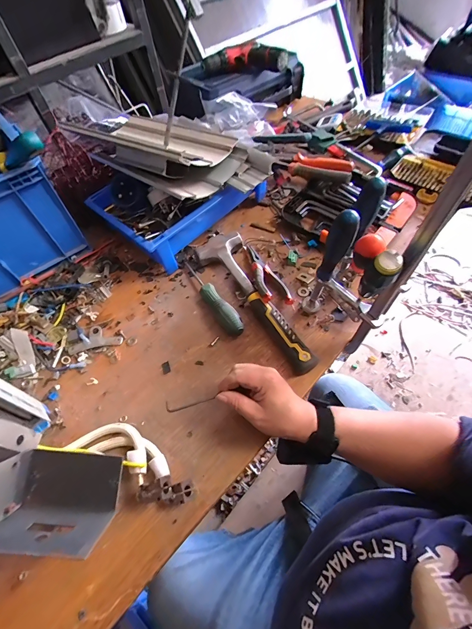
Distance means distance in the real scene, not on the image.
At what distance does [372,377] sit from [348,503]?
2.579ft

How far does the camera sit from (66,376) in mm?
454

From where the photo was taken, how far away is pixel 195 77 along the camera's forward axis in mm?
765

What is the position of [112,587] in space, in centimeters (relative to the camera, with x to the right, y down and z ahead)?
(-13.5, 29.9, 31.9)

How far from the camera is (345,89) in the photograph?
1833mm

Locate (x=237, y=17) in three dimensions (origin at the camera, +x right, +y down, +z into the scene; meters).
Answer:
(0.005, -1.302, 1.276)

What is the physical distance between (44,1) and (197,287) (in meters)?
0.758

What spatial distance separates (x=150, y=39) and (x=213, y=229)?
64.6 cm

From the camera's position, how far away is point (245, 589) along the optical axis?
1.400 feet

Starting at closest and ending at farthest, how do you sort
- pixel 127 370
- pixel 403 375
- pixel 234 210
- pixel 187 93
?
pixel 127 370 < pixel 234 210 < pixel 187 93 < pixel 403 375

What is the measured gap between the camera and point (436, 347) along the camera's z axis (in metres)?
1.097

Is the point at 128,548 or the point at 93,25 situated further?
the point at 93,25

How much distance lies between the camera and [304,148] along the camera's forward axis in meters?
0.677

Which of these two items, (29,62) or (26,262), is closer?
(26,262)

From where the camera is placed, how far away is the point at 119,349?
18.61 inches

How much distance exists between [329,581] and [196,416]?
0.747 feet

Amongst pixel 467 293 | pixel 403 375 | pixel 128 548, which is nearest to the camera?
pixel 128 548

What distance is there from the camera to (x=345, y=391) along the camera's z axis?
0.610 metres

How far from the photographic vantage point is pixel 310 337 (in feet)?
1.515

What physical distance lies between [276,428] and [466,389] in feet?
3.233

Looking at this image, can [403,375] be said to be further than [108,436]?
Yes

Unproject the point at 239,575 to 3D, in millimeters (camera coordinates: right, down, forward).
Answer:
(5, 396, 441)

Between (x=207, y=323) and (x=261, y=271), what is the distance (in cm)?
13.0
